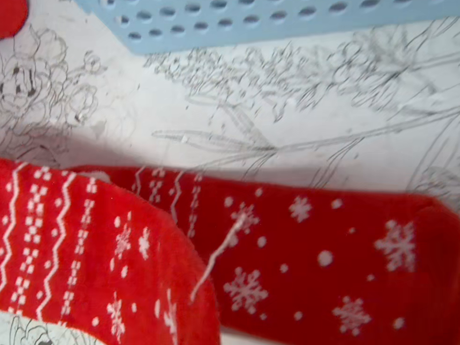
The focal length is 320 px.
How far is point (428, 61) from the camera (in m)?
0.17
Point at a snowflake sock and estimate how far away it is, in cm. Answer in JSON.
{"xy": [62, 253], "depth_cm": 16.9}
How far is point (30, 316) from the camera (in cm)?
17.8
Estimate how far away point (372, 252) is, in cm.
15.7
